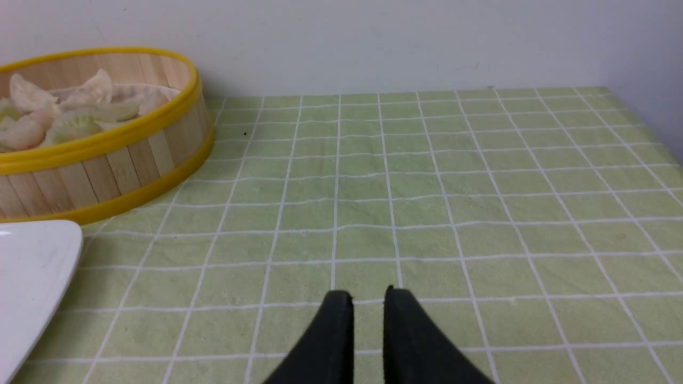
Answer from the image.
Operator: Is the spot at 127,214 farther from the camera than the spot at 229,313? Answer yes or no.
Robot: yes
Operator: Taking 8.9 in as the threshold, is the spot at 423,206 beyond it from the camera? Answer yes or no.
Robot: yes
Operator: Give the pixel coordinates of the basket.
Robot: 106,165
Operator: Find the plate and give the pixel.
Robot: 32,266
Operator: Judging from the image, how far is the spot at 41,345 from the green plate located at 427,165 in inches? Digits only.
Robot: not in frame
